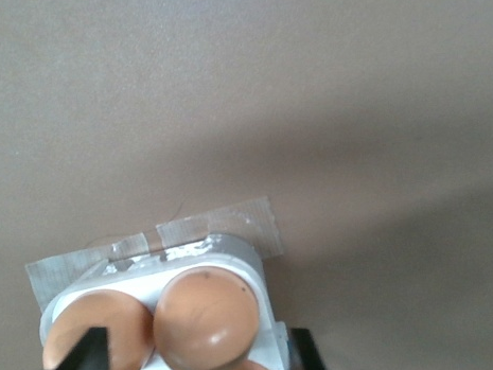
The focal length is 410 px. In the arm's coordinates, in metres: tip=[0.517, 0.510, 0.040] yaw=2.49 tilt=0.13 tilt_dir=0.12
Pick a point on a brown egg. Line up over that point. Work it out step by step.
Brown egg: at (207, 321)
Where the gripper would land: (200, 345)
Error right in the image ≈ 0.005 m
Error up in the image ≈ 0.015 m
Image right, in the arm's axes = (cos(yaw), sin(yaw)) = (cos(2.49), sin(2.49)) = (-0.795, 0.606)
Image up, in the arm's axes = (-sin(yaw), cos(yaw)) = (-0.606, -0.795)
Move = error right × image right + error up × image up = 0.005 × (-0.795, 0.606) + 0.015 × (-0.606, -0.795) = (-0.013, -0.009) m
New position = tip + move = (0.517, 0.510) + (-0.013, -0.009) = (0.504, 0.501) m
Distance to move = √((-0.013)² + (-0.009)²) = 0.016 m
Already lined up (within 0.02 m)? 0.016 < 0.02, so yes
